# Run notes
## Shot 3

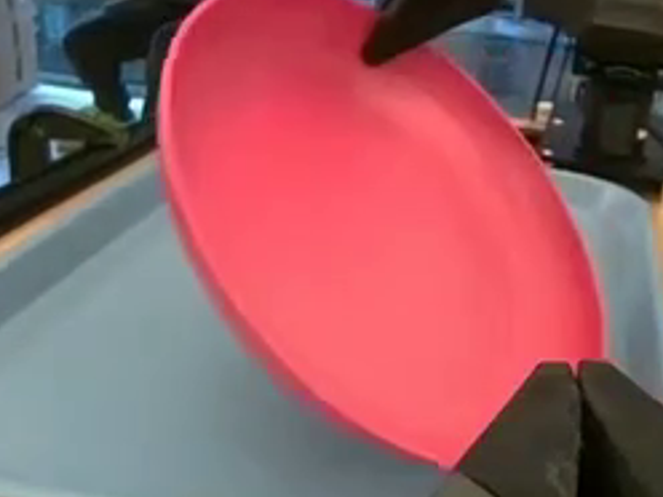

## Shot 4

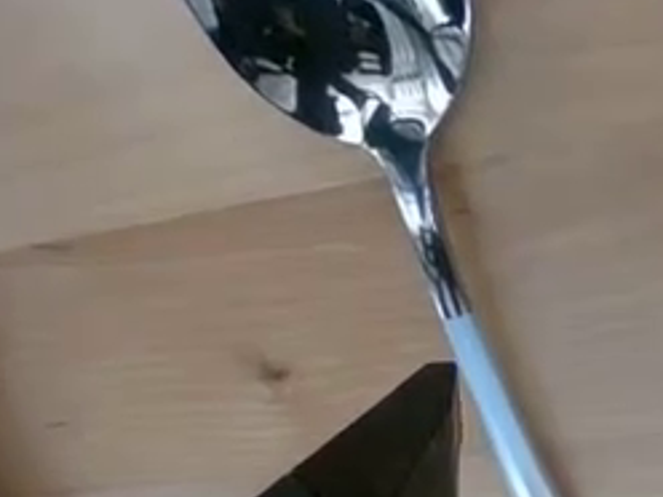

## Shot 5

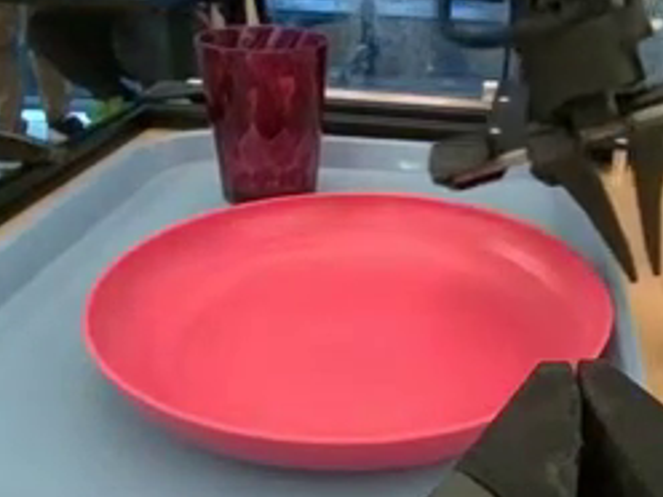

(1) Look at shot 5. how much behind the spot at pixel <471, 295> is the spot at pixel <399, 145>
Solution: 193 mm
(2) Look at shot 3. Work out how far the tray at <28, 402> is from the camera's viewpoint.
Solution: 413 mm
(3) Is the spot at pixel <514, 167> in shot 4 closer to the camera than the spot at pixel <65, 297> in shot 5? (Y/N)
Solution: Y
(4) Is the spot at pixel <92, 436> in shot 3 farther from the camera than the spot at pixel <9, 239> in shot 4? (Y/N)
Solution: Y
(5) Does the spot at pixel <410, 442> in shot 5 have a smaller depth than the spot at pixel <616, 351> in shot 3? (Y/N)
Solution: Y
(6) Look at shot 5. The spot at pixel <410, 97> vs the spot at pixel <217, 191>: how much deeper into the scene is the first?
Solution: 162 mm
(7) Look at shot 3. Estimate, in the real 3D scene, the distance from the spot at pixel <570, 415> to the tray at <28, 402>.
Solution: 368 mm
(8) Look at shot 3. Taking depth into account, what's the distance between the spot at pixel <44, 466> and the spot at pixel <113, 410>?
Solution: 44 mm
